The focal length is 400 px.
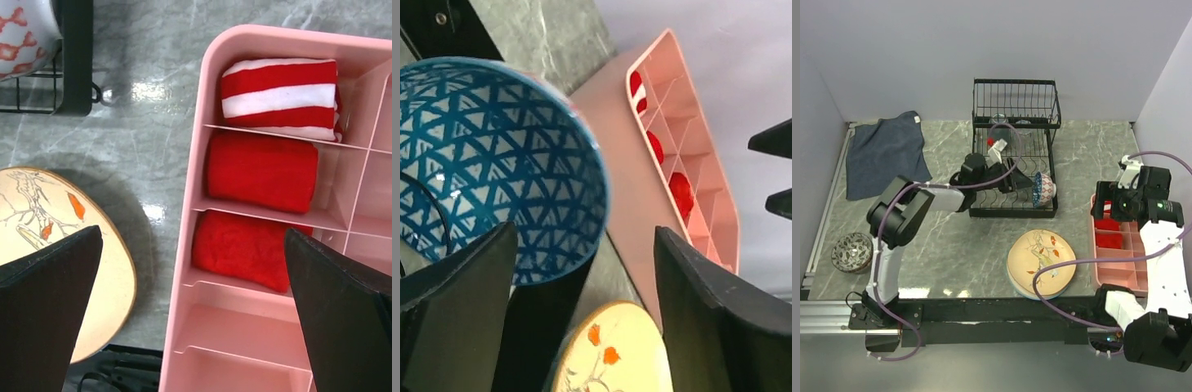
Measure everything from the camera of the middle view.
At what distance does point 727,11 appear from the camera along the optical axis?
505 millimetres

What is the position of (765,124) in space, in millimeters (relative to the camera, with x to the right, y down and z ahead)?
(251, -107, 586)

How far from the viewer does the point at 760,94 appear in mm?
560

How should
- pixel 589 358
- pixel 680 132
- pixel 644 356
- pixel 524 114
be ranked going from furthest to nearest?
pixel 680 132, pixel 644 356, pixel 589 358, pixel 524 114

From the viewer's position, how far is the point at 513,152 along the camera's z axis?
0.189m

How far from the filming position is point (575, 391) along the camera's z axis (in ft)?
0.922

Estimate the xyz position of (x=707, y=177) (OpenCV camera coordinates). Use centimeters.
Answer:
(16.1, -2.7, 57.3)

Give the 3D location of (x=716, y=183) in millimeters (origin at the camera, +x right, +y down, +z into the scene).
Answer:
(174, -19, 575)

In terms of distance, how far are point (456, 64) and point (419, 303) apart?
98 millimetres

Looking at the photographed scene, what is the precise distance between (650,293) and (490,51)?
12.15 inches

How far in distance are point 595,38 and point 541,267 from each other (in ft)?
1.227

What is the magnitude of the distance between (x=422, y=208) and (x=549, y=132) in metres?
0.085

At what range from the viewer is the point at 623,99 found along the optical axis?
318 mm

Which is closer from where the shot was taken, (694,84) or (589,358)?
(589,358)

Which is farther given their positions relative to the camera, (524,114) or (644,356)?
(644,356)

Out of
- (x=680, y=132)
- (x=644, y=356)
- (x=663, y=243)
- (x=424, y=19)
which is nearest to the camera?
(x=663, y=243)

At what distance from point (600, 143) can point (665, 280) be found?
23.7 centimetres

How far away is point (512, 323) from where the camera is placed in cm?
22.8

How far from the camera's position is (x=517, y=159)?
191 millimetres

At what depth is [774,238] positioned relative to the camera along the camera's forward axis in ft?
2.353

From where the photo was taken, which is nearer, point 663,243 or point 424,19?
point 663,243

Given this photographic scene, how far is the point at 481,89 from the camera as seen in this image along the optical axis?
0.165m
